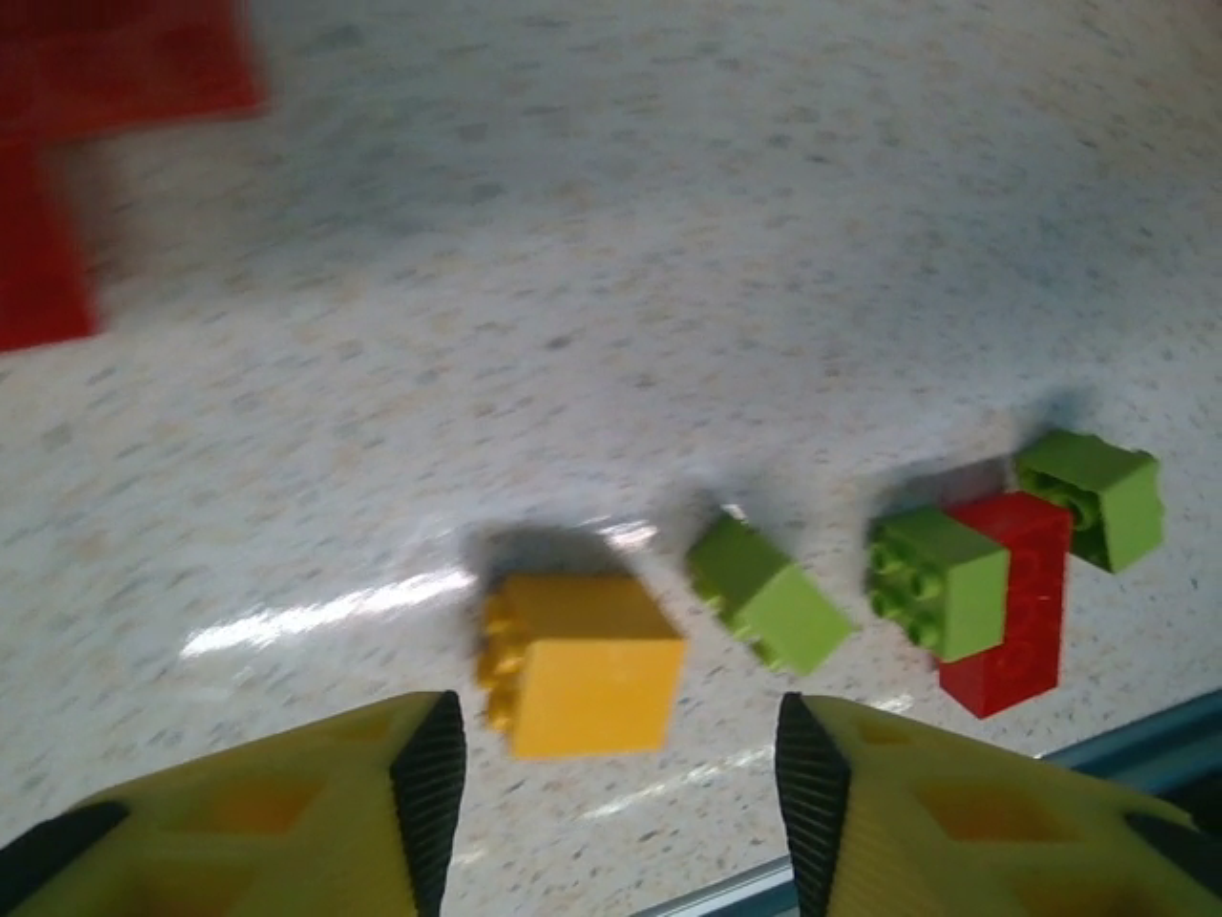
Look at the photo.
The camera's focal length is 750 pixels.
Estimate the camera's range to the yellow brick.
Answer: 16.5 cm.
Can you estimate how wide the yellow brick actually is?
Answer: 5.1 cm.
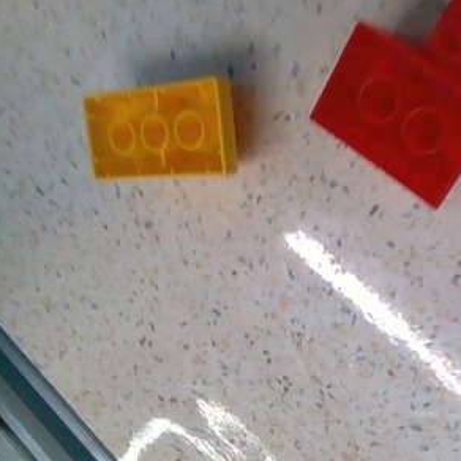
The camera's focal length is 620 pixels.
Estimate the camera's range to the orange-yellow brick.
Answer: 21.6 cm.
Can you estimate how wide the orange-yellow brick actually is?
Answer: 3.1 cm.
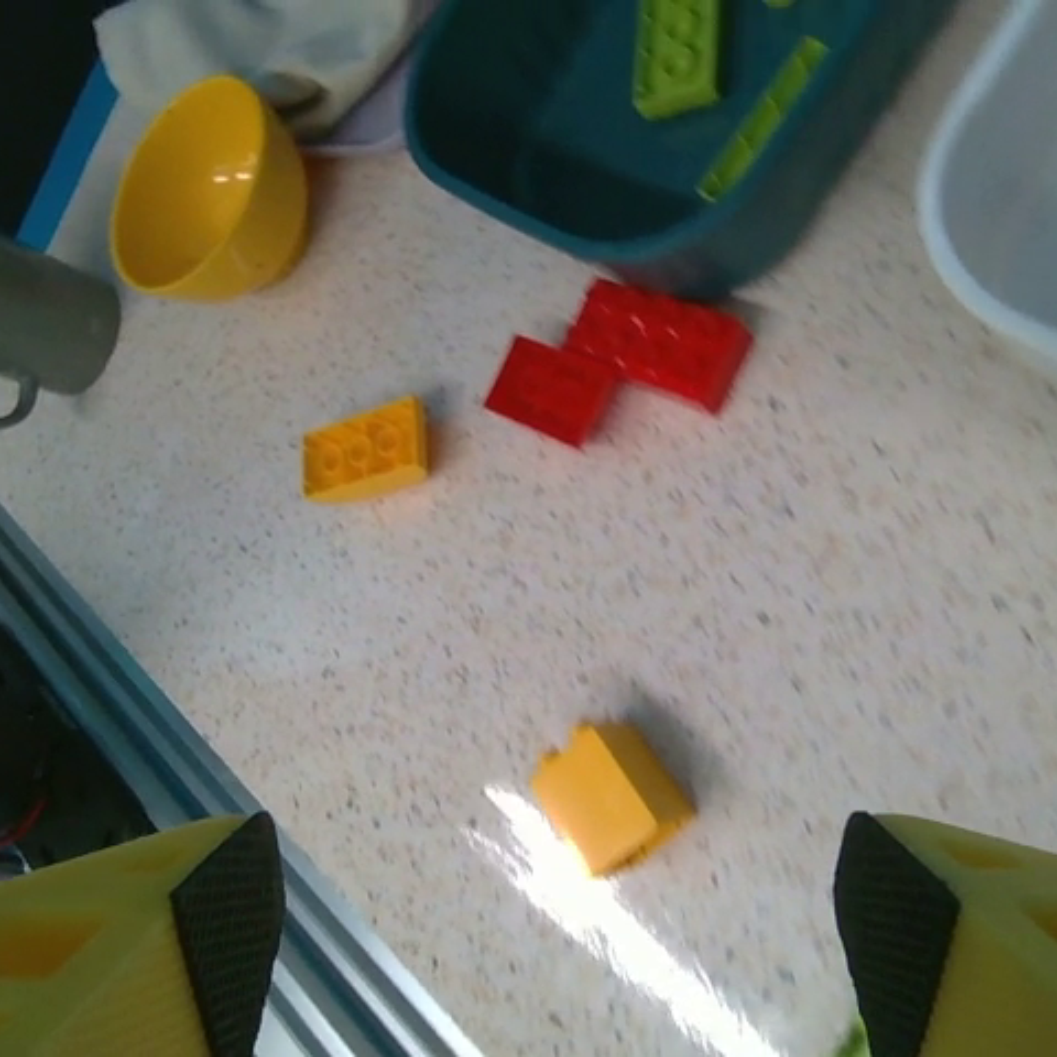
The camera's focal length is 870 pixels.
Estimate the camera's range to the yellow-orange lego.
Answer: 27.0 cm.
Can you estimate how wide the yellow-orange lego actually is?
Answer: 4.1 cm.
